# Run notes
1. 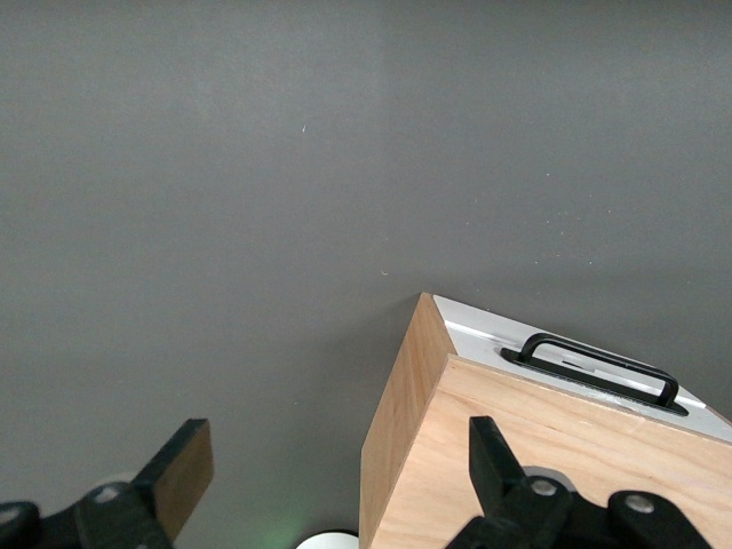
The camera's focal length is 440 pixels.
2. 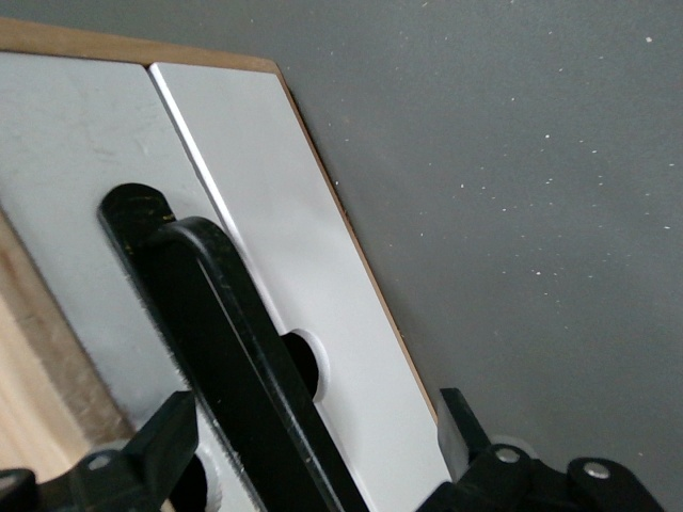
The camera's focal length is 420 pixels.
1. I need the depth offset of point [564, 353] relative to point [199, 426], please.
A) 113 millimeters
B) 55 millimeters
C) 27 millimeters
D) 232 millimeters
A
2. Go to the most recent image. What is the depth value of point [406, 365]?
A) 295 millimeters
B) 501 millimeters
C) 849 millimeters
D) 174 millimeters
A
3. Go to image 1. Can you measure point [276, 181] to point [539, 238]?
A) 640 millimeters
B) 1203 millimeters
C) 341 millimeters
C
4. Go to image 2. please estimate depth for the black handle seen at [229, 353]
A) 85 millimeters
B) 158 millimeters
B
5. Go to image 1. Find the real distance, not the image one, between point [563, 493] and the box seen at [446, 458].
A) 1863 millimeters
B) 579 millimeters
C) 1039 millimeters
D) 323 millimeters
D
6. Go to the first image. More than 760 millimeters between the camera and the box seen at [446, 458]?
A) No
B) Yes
A
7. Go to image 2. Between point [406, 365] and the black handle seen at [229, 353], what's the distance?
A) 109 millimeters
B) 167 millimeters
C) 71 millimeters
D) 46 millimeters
B
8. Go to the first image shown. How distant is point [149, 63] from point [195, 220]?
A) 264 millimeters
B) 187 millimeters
B
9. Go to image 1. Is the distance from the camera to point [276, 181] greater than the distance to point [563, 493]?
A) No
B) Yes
B
